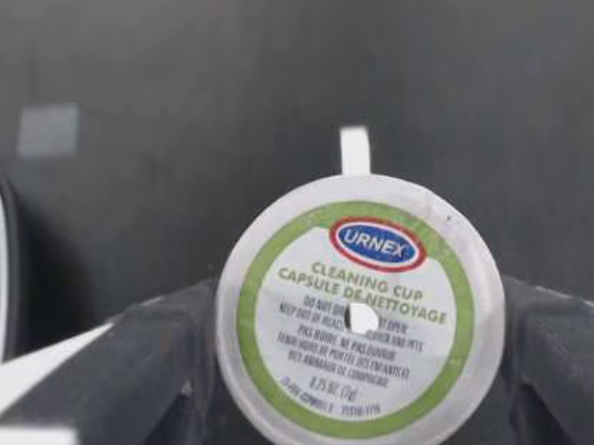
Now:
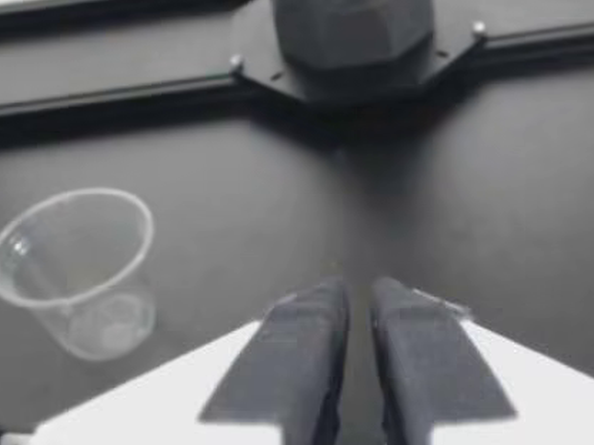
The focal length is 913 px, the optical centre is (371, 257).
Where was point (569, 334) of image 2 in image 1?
out of view
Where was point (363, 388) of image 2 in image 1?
[323, 47]
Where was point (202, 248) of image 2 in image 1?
out of view
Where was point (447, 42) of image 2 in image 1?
out of view
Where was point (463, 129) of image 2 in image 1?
out of view
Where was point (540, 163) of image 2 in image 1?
out of view
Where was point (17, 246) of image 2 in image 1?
out of view
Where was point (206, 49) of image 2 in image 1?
out of view
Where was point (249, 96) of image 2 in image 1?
out of view
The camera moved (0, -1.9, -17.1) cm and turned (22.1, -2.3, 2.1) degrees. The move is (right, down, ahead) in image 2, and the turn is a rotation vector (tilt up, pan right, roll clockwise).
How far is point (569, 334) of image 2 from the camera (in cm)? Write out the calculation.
Match in image 1: out of view, so can't triangulate
Depth ≈ 50.4 cm
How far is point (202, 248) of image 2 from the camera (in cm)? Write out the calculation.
Match in image 1: out of view, so can't triangulate
Depth ≈ 58.5 cm
